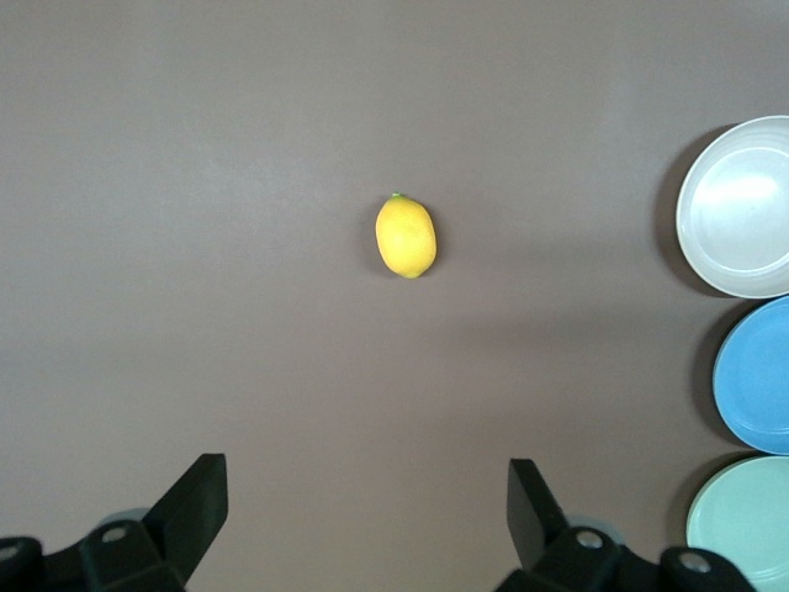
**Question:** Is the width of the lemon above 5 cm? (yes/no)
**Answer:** yes

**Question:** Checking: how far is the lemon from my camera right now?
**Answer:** 49 cm

